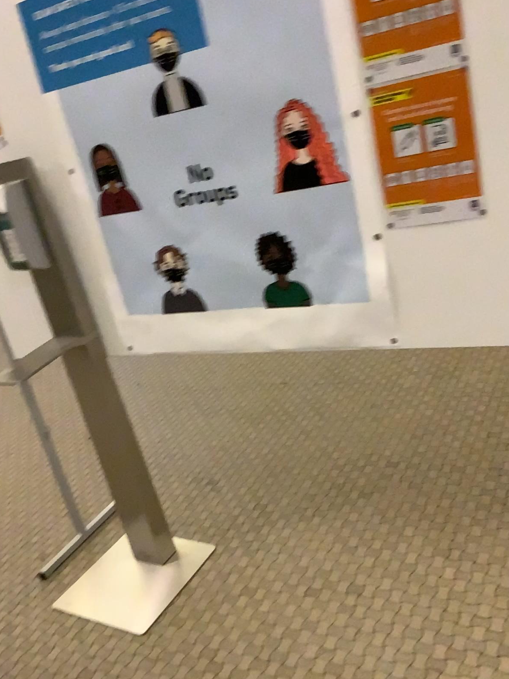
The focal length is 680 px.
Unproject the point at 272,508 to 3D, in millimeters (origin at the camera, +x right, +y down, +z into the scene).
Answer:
(65, 603, 2442)

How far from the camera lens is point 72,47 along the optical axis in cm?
167

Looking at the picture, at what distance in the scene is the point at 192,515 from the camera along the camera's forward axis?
2.52 meters

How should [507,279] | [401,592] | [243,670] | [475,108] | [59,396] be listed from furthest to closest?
1. [59,396]
2. [401,592]
3. [243,670]
4. [507,279]
5. [475,108]

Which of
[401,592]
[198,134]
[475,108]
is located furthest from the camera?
[401,592]

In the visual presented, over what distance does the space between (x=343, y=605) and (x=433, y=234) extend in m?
1.09

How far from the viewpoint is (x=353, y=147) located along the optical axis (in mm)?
1454

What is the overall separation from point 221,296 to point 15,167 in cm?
69

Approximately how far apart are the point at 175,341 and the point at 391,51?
3.05 feet

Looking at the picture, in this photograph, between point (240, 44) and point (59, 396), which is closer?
point (240, 44)

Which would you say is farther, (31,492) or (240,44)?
(31,492)

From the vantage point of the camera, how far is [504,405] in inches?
106

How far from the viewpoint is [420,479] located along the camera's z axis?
239cm

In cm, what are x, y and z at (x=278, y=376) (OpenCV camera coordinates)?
(13, 19, 353)

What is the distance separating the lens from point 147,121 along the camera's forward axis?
1652mm

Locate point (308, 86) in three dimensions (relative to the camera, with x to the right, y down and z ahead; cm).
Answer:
(11, -54, 145)

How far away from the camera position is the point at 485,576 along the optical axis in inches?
74.7

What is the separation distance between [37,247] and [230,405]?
161cm

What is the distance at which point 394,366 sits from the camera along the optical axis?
3291 mm

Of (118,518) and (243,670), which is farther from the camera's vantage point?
(118,518)

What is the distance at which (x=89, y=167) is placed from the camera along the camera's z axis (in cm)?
179

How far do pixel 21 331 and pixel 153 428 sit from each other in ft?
4.05

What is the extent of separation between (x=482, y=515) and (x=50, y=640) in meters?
1.38
